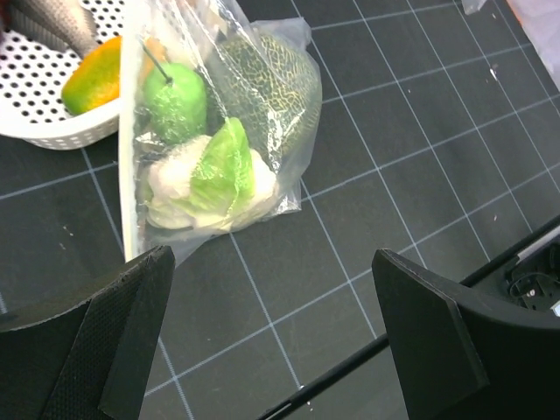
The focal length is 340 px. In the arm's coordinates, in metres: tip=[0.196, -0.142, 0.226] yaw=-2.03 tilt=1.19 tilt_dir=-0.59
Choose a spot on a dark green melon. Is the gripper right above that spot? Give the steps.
Dark green melon: pixel (263, 83)
Going straight down, the gripper lands at: (211, 288)
Gap right in the picture ~ 0.015 m
Gap up in the picture ~ 0.149 m
Picture right, in the arm's axes = (cos(yaw), sin(yaw)) = (cos(-2.03), sin(-2.03)) = (-0.443, -0.896)
Picture up, in the arm's axes = (-sin(yaw), cos(yaw)) = (0.896, -0.443)
Move = gap right * picture right + gap up * picture up = 0.015 * (-0.443, -0.896) + 0.149 * (0.896, -0.443) = (0.127, -0.079) m
Target = tip + move = (0.196, -0.142) + (0.127, -0.079) = (0.323, -0.221) m
Distance to move = sqrt(0.127**2 + (-0.079)**2) = 0.150 m
Lined up (within 0.02 m)? 0.150 >= 0.02, so no
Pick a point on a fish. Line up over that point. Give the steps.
Fish: pixel (61, 25)
Going straight down, the gripper lands at: (211, 288)
Gap right in the picture ~ -0.167 m
Gap up in the picture ~ 0.252 m
Picture right, in the arm's axes = (cos(yaw), sin(yaw)) = (cos(-2.03), sin(-2.03)) = (-0.443, -0.896)
Picture up, in the arm's axes = (-sin(yaw), cos(yaw)) = (0.896, -0.443)
Move = gap right * picture right + gap up * picture up = -0.167 * (-0.443, -0.896) + 0.252 * (0.896, -0.443) = (0.300, 0.038) m
Target = tip + move = (0.196, -0.142) + (0.300, 0.038) = (0.496, -0.104) m
Distance to move = sqrt(0.300**2 + 0.038**2) = 0.302 m
Lined up before the move (within 0.02 m)? 0.302 >= 0.02, so no
